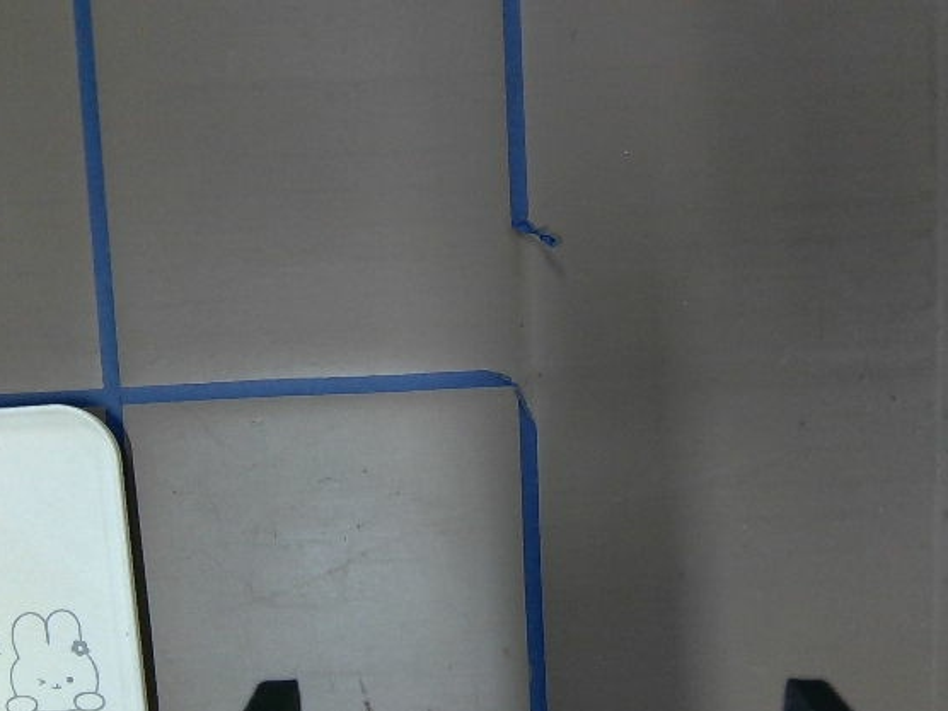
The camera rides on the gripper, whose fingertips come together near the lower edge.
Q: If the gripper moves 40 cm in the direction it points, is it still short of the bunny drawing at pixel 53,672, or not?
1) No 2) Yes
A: 1
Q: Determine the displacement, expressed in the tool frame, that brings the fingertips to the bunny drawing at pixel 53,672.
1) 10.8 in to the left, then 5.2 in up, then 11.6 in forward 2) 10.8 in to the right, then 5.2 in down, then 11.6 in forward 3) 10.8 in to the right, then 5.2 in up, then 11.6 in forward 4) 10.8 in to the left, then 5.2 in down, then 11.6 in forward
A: 4
